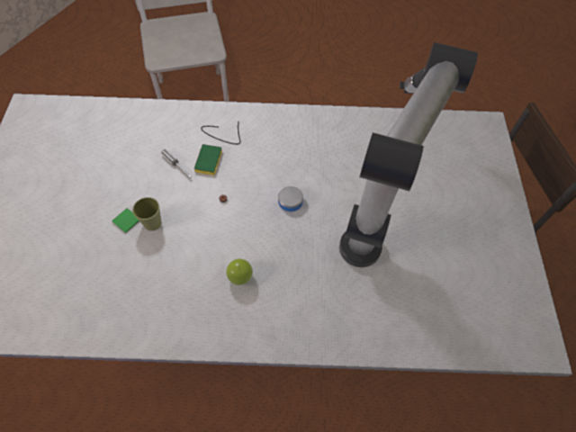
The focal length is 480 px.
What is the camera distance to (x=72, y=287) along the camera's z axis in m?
1.441

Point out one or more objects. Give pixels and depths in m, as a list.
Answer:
- can (290,199): 1.576 m
- tile (125,220): 1.550 m
- sponge (208,159): 1.664 m
- cup (148,211): 1.544 m

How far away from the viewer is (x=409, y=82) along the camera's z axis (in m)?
1.378

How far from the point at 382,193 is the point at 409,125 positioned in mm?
160

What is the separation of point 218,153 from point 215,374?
3.588 feet

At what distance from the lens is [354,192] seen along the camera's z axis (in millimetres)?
1638

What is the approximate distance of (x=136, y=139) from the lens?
68.18 inches

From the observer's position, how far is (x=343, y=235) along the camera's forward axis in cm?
151.2

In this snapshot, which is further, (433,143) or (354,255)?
(433,143)

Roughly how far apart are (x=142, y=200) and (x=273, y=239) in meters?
0.430

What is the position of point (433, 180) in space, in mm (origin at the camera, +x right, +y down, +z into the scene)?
(509, -124, 1671)

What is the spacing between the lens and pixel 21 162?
1.670 meters

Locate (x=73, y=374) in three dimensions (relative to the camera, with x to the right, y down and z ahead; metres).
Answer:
(-0.986, 0.729, 2.191)

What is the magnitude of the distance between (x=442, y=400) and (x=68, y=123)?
6.431 ft

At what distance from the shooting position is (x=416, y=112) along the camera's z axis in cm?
106.3

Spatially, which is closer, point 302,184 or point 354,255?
point 354,255

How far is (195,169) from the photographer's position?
1.646m

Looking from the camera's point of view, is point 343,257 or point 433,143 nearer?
point 343,257
